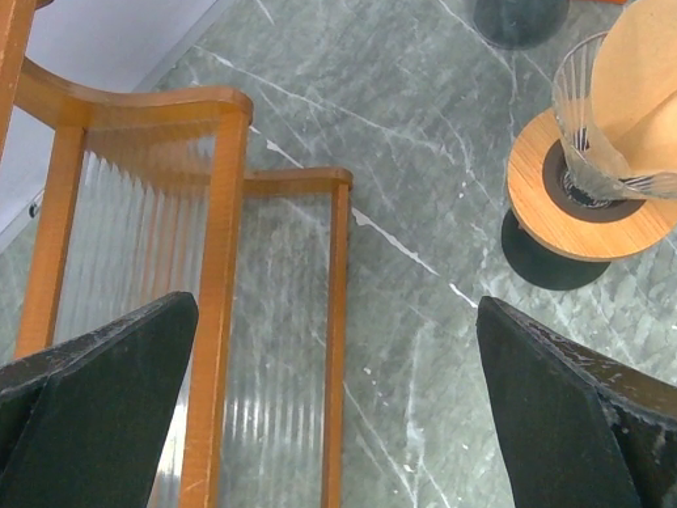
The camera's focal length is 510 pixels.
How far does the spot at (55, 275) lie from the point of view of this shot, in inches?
13.3 in.

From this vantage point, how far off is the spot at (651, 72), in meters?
0.229 m.

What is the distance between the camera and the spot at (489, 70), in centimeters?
47.7 cm.

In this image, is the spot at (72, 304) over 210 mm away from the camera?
Yes.

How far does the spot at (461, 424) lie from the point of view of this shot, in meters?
0.407 m.

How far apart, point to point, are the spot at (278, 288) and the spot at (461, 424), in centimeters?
19.6 cm.

